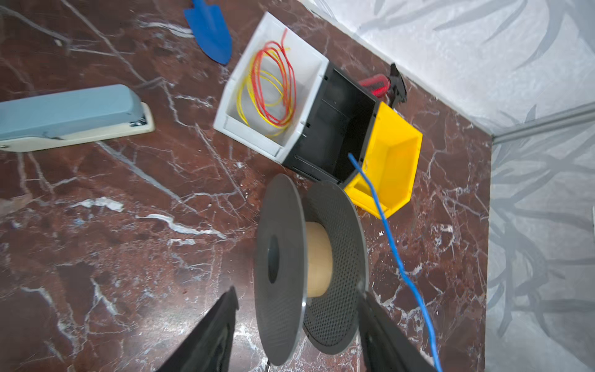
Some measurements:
Which way would you flick the pale-blue stapler, right or left from the camera's view, to shrink its gap to the cardboard core?
Right.
In a top-to-bottom list of what's in the photo, would the pale-blue stapler be placed after the cardboard core?
No.
Seen from the camera, is the motion left or right when the hand shifts sideways from where the cardboard core is to where the pale-blue stapler is?
Left.
Suppose the picture is drawn on a screen starting at its top row. Which shows up first, the pale-blue stapler or the cardboard core?
The pale-blue stapler.
